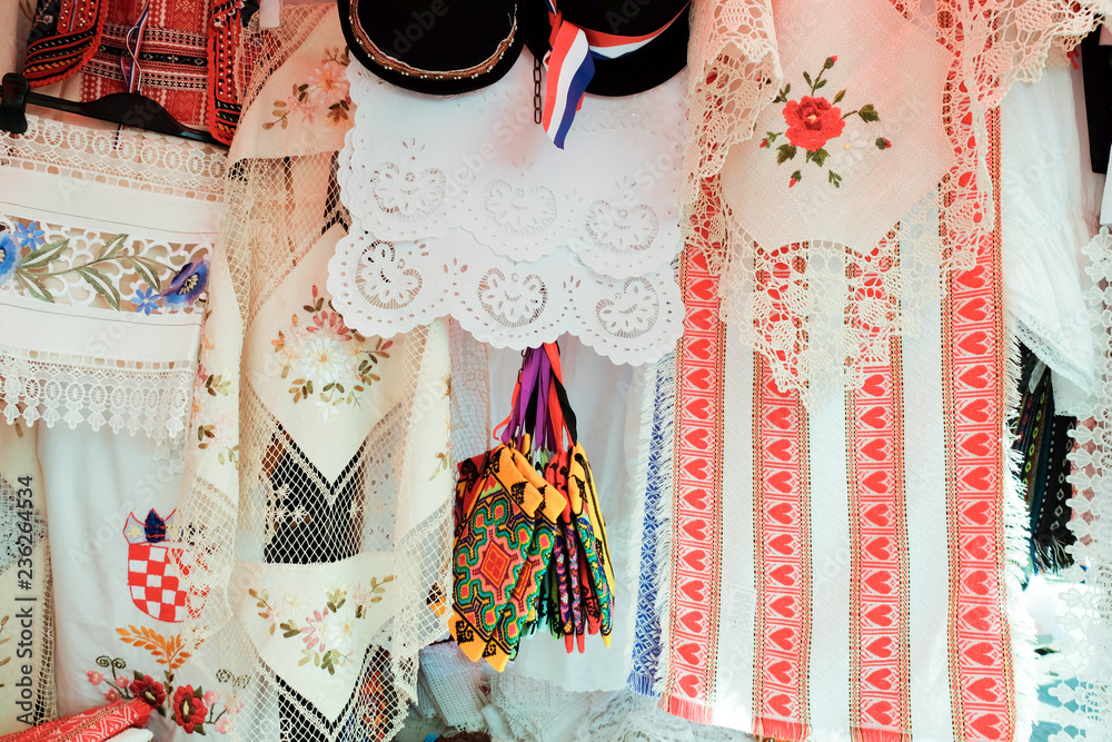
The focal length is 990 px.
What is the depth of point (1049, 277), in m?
1.035
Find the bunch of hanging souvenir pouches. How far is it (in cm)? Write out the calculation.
Location: (529, 527)
Opposite edges: (500, 670), (547, 343)
Apparent size = sqrt((547 - 500)^2 + (670 - 343)^2) = 330 px
Real size: about 36.0 cm
Distance = focal length * real size / apparent size = 990 * 36.0 / 330 = 108.0 cm
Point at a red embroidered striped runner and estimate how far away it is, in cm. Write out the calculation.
Location: (697, 494)
Opposite edges: (691, 718), (701, 250)
Apparent size = sqrt((701 - 691)^2 + (718 - 250)^2) = 468 px
Real size: about 54.5 cm
Distance = focal length * real size / apparent size = 990 * 54.5 / 468 = 115.3 cm
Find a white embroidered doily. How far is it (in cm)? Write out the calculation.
Location: (512, 218)
Opposite edges: (341, 195), (678, 235)
Apparent size = sqrt((678 - 341)^2 + (235 - 195)^2) = 339 px
Real size: about 35.3 cm
Distance = focal length * real size / apparent size = 990 * 35.3 / 339 = 103.1 cm
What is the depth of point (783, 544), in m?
1.134
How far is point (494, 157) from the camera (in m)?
1.035
